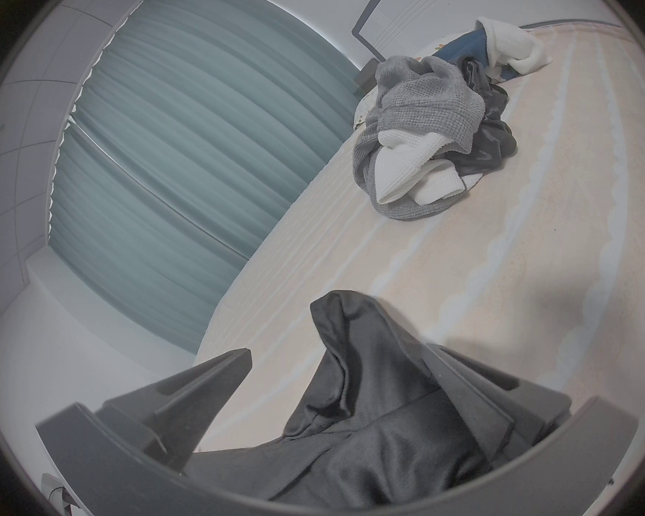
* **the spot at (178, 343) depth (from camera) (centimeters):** 185
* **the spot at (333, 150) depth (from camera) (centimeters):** 128
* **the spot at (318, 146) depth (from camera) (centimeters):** 125
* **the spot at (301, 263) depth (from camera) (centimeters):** 40
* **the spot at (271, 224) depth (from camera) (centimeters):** 145
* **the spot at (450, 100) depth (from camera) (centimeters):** 10
